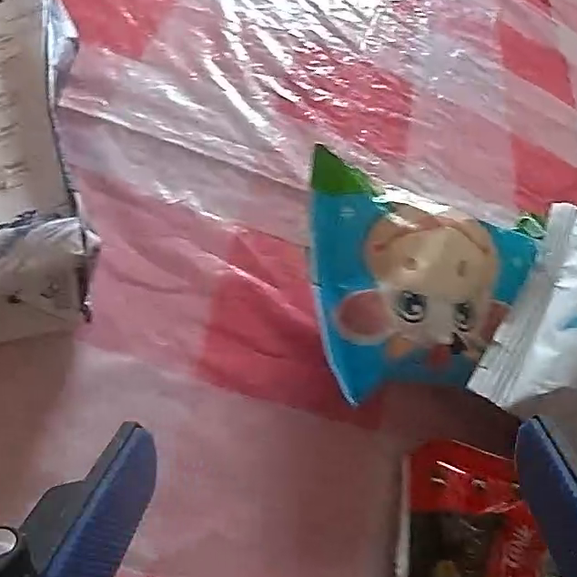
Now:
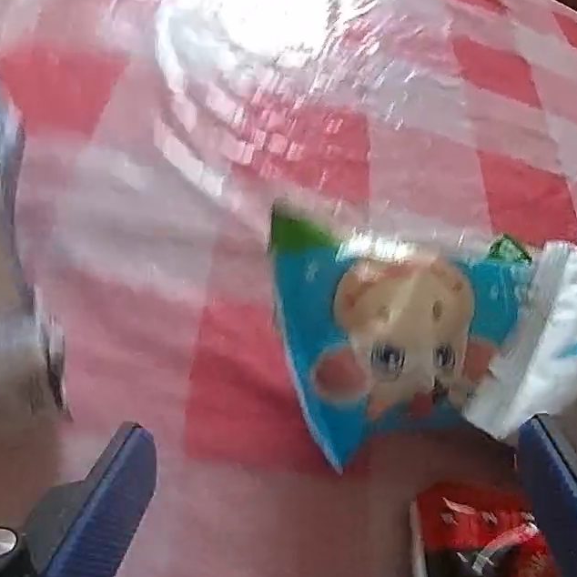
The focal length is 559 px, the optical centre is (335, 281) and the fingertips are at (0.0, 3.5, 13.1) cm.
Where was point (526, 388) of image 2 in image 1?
[532, 358]
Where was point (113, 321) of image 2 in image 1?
[145, 237]
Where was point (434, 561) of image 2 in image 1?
[419, 522]
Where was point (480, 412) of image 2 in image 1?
[486, 381]
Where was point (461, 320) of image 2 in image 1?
[485, 281]
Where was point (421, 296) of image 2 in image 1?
[450, 252]
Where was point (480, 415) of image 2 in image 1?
[485, 384]
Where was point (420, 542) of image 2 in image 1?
[408, 502]
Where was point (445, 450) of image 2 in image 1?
[448, 409]
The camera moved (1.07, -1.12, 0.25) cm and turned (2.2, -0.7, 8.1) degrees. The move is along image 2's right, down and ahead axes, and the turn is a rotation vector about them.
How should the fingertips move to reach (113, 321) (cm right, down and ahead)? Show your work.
Match in image 1: (145, 237)
Lens distortion: too large to triangulate
Estimated depth ≈ 16.1 cm
Right of the camera ≈ -6.8 cm
Down from the camera ≈ 1.2 cm
Offset = (right, down, depth) - fingertips = (-6.8, 1.2, 16.1) - (0.0, 3.5, 13.1) = (-6.8, -2.3, 3.0) cm
Would closing now pinch that exact spot? no
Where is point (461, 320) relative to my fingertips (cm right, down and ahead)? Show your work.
Match in image 1: (485, 281)
Lens distortion: small
Without the rotation = (485, 281) rotated by (-2.2, 0.7, -8.1) degrees = (492, 281)
Parallax in y = 281 - 320 = -39 px
Pixels from centre = 281 - 281 = 0 px
Depth = (focal length × move down - pixels from centre × move ahead) / parallax = (559 × (-1.12) - 0 × 0.25) / (-39) = (-626.08 - 0) / (-39) = -626.08 / (-39) = 16.1 cm
Right of the camera = (x - centre x) × depth / focal length = (461 - 335) × 16.1 / 559 = 3.6 cm
Down from the camera = (y - centre y) × depth / focal length = (320 - 281) × 16.1 / 559 = 1.1 cm
Offset = (right, down, depth) - fingertips = (3.6, 1.1, 16.1) - (0.0, 3.5, 13.1) = (3.6, -2.4, 3.0) cm
Would closing now pinch that exact spot? no
